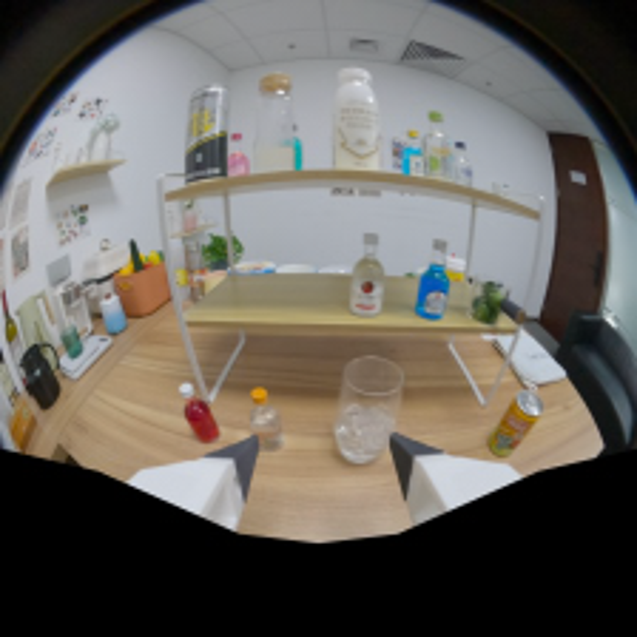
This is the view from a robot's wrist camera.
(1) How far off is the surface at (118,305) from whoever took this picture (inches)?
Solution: Approximately 21.8 in.
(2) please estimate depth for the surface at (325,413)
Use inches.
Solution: Approximately 14.3 in.
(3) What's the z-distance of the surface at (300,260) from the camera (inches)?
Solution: Approximately 82.5 in.
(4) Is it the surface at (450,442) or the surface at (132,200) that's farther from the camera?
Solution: The surface at (132,200).
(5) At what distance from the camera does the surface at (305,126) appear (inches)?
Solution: Approximately 61.3 in.
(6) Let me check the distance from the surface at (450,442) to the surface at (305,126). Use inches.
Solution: Approximately 86.1 in.
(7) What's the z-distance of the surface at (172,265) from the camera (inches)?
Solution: Approximately 10.3 in.
